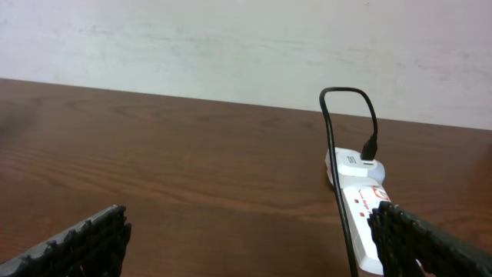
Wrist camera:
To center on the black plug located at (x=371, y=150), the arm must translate right.
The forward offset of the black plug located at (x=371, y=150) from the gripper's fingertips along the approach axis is 22.2 cm.
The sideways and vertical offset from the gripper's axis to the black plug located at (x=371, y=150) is 16.8 cm to the right and 8.1 cm down.
